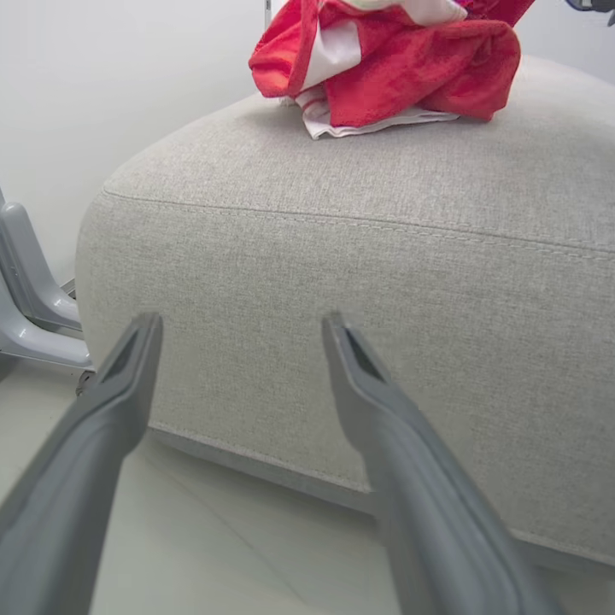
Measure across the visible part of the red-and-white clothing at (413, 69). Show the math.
True span: about 20.0 cm
Opposite edges: (250, 69), (517, 69)
Span in the image = 517 - 250 = 267 px
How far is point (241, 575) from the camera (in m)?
0.396
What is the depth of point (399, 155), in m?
0.282
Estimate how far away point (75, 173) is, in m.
0.675
